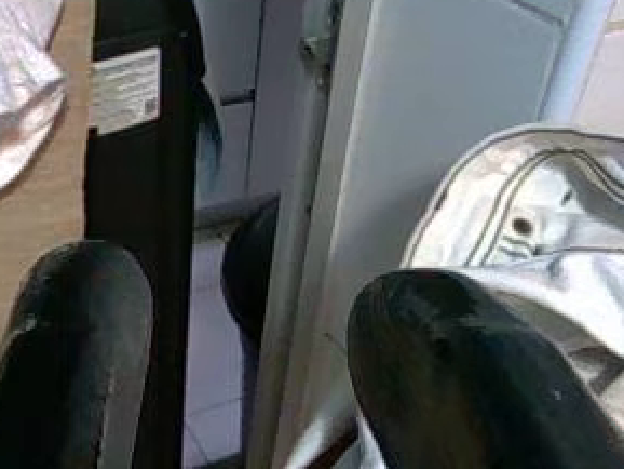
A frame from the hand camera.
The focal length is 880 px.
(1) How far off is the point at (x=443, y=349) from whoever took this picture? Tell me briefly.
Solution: From the lens, the point at (x=443, y=349) is about 3.3 in away.
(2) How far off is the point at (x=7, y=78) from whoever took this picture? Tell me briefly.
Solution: From the lens, the point at (x=7, y=78) is about 17.3 in away.
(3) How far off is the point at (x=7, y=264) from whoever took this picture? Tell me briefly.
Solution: From the lens, the point at (x=7, y=264) is about 21.4 in away.
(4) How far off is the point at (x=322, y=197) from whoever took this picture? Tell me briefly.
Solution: From the lens, the point at (x=322, y=197) is about 23.7 in away.
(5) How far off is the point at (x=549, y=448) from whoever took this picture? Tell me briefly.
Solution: From the lens, the point at (x=549, y=448) is about 2.7 in away.
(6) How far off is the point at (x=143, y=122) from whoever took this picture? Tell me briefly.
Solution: From the lens, the point at (x=143, y=122) is about 22.3 in away.
